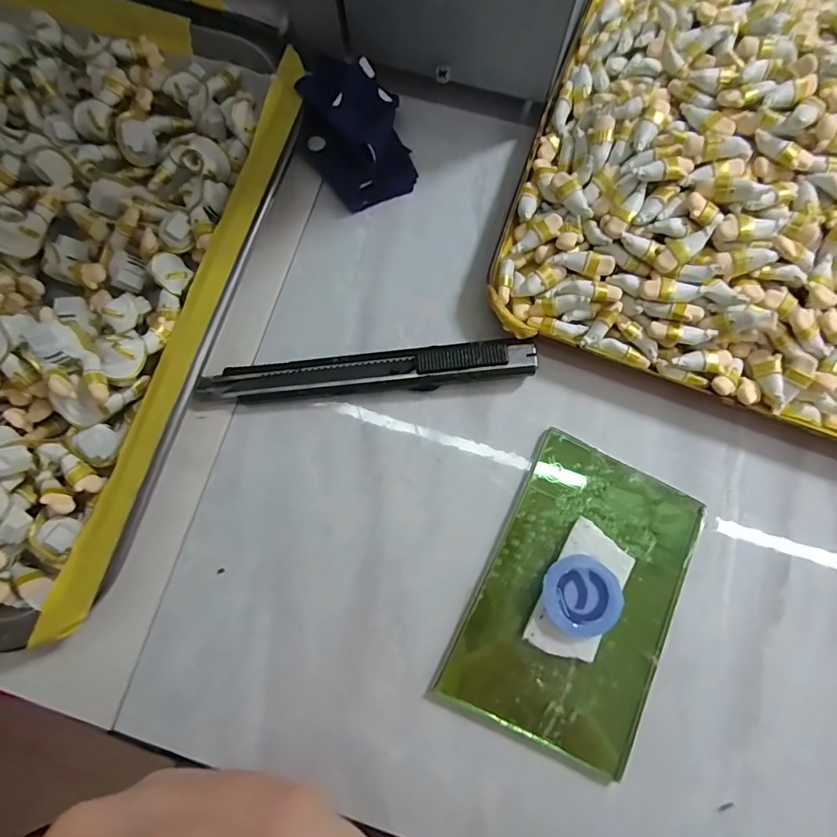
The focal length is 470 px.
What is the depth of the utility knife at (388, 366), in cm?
18.7
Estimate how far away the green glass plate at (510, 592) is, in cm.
16.9
